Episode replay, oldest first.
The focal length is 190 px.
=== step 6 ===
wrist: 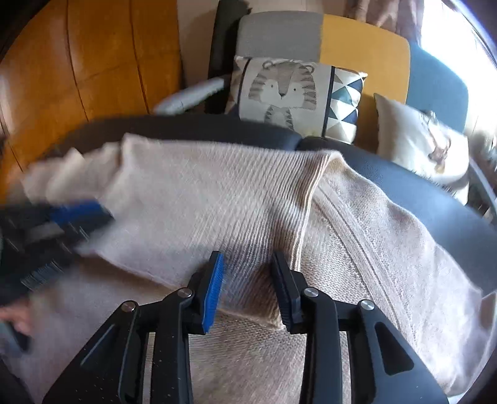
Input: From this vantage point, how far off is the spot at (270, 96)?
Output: 23.5 inches
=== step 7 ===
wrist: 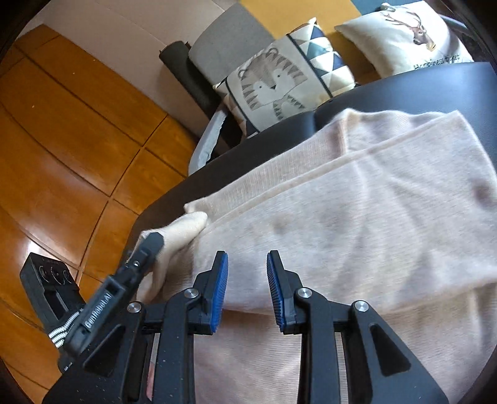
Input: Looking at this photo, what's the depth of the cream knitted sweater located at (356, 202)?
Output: 4.9 inches
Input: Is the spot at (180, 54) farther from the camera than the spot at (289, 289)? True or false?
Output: true
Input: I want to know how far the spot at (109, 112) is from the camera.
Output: 33.7 inches
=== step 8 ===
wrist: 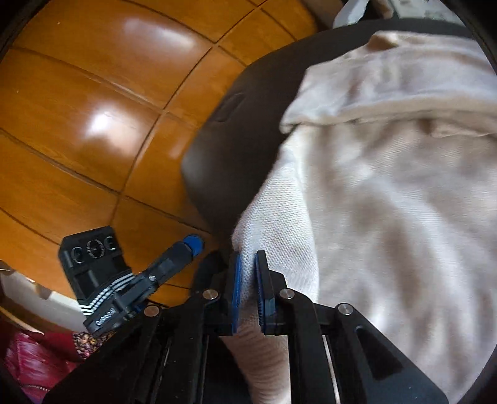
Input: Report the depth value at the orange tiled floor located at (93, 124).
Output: 20.6 inches
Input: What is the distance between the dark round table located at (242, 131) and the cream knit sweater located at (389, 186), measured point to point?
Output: 12.4 inches
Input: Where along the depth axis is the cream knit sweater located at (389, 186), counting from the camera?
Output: 4.8 inches
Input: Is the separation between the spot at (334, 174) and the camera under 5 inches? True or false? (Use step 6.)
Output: false
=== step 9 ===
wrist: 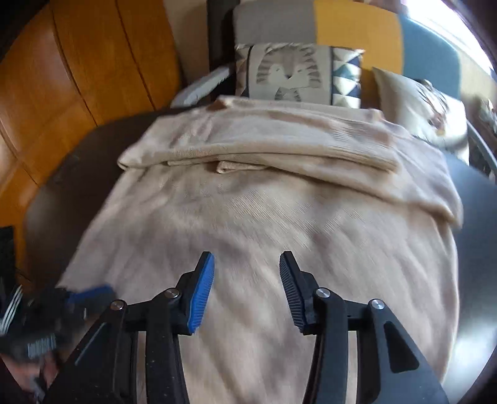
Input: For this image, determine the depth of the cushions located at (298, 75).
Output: 22.4 inches
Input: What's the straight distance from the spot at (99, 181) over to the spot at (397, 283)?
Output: 18.0 inches
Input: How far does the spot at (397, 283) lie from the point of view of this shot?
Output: 4.4 inches
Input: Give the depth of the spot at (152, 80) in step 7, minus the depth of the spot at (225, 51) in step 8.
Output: 12.7 inches
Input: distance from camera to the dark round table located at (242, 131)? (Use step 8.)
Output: 14.7 inches
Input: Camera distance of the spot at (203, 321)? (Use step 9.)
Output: 4.8 inches
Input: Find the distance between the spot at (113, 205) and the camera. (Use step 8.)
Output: 26.8 inches
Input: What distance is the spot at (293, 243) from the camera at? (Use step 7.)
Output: 5.8 inches
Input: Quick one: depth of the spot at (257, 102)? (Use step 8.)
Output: 14.9 inches
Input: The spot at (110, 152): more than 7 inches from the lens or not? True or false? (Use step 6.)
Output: true
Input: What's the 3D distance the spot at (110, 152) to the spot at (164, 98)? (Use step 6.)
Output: 40.7 inches
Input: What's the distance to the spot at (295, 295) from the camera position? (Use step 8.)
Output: 2.9 inches
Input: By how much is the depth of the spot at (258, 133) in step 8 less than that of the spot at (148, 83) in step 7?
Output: 27.1 inches
